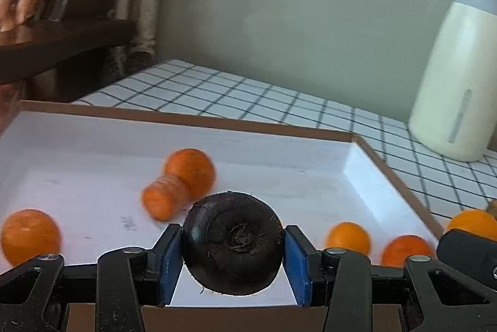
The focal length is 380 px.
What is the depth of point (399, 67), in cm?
59.4
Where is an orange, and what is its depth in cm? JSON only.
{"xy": [30, 232], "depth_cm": 18.9}
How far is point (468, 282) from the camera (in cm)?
7.7
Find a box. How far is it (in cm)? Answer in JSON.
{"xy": [79, 163], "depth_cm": 31.6}
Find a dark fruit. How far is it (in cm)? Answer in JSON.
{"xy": [232, 232], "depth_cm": 13.5}
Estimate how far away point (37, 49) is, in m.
0.422
